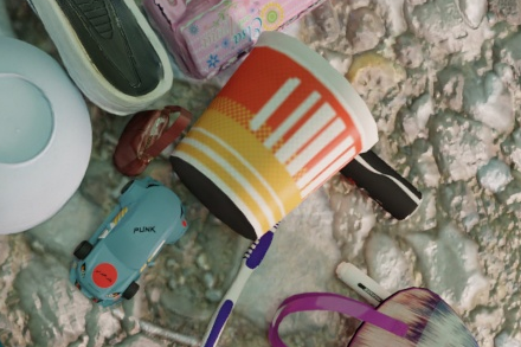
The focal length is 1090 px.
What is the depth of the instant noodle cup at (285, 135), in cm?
84.4
